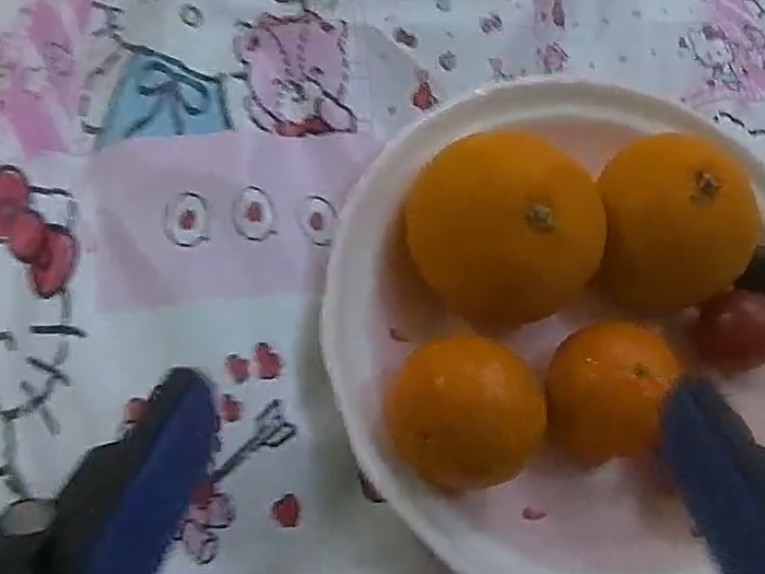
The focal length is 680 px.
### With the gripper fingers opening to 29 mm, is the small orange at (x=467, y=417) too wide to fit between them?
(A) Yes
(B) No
(A) Yes

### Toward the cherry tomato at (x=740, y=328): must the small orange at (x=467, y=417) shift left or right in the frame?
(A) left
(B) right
(B) right

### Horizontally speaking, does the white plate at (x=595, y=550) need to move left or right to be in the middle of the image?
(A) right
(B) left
(B) left

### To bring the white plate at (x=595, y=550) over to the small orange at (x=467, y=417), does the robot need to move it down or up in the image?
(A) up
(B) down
(A) up

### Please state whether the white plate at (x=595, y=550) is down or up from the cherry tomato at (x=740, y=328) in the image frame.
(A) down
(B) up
(A) down

